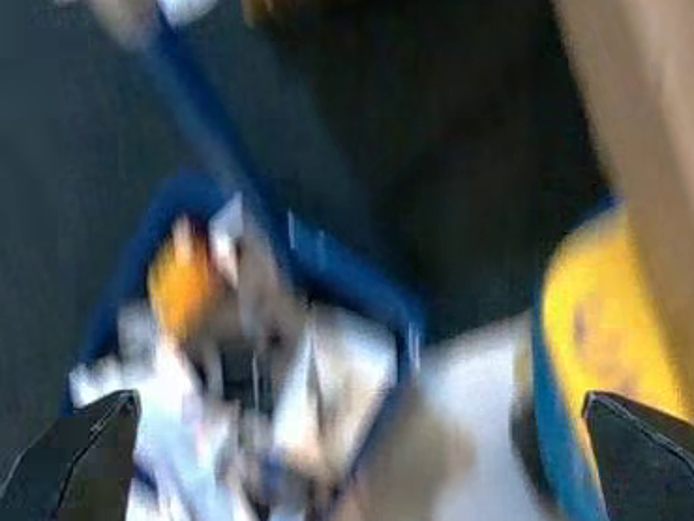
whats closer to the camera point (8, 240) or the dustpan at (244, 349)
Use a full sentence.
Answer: When point (8, 240) and the dustpan at (244, 349) are compared by distance to the camera, the closer is the dustpan at (244, 349).
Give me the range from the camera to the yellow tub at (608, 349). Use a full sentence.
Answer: The estimated depth of the yellow tub at (608, 349) from the camera is 40.1 centimeters.
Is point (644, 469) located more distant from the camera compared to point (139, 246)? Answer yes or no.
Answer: no
